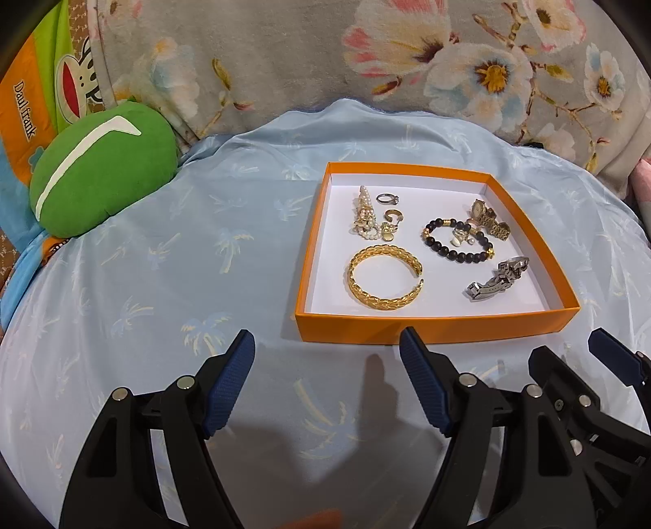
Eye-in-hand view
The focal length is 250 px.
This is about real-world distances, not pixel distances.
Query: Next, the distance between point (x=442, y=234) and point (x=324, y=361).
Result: 162 millimetres.
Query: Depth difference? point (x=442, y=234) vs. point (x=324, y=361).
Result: 80 millimetres.
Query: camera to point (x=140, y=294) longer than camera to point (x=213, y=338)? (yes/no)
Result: Yes.
